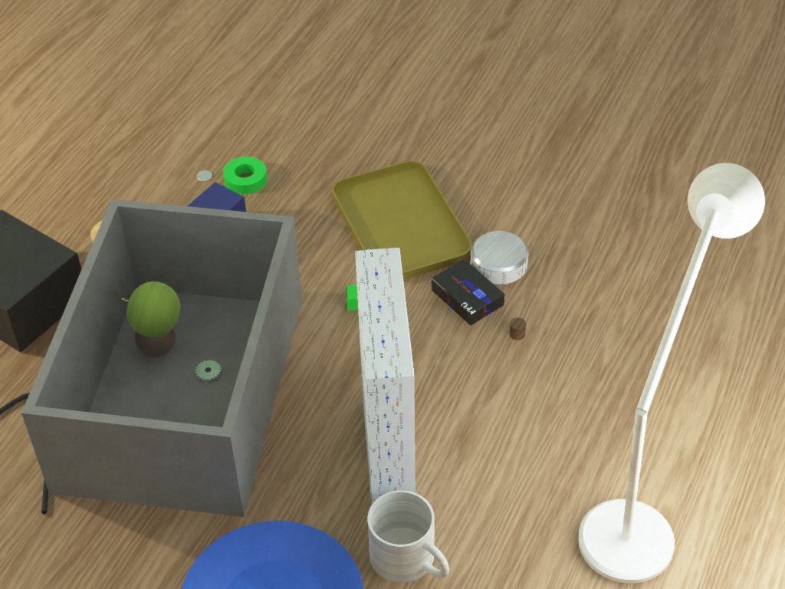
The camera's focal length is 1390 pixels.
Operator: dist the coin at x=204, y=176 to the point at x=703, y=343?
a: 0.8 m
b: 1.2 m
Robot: a
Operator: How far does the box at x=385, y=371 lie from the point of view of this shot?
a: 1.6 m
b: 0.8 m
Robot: a
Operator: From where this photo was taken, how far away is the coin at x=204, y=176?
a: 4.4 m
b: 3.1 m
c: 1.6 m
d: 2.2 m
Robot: d
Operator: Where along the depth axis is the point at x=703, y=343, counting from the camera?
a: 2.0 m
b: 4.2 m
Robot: a
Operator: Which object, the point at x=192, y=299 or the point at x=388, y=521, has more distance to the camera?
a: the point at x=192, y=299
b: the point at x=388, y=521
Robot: a
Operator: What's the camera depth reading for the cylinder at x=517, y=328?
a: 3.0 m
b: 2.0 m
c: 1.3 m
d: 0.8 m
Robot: b
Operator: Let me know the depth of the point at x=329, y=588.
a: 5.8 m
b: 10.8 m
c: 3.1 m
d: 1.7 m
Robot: d
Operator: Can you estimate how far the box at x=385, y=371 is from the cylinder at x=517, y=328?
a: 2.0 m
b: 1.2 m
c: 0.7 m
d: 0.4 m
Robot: d
